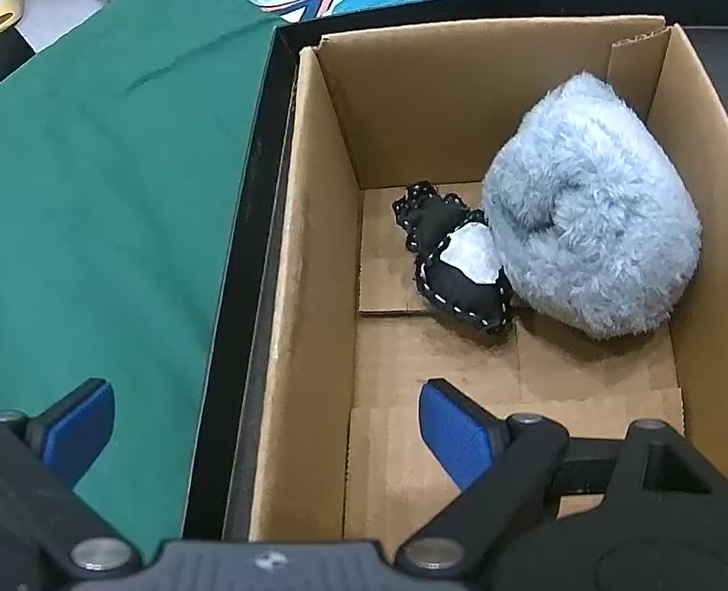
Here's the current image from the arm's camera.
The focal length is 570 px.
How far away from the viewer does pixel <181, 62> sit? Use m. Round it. ~0.39 m
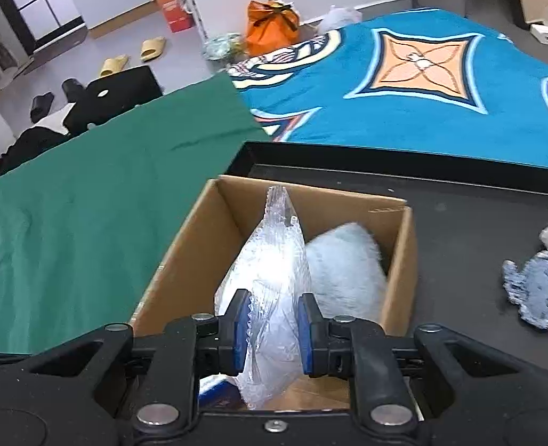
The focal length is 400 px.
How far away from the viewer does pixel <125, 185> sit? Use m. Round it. ~0.51 m
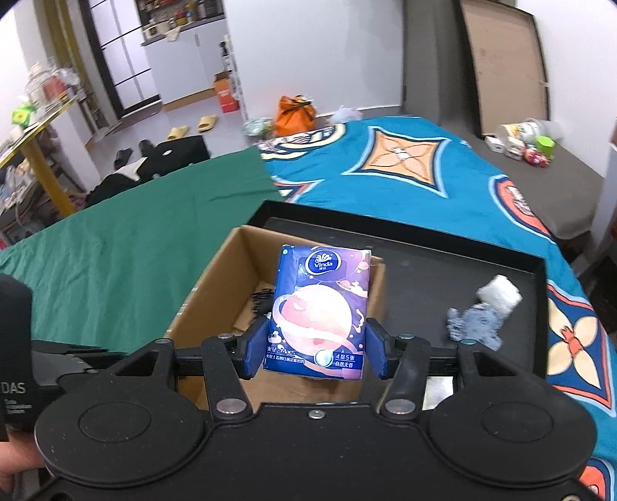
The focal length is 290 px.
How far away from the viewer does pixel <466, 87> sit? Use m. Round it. ~0.58 m
